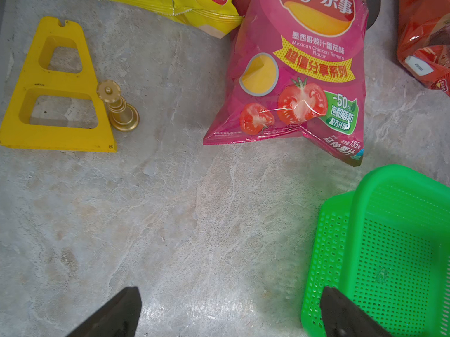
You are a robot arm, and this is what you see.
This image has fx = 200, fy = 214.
Aligning the TCP with the magenta bag @ (292, 90) requires a shift to the right.
The range from the camera to the magenta bag @ (292, 90) is eight inches.
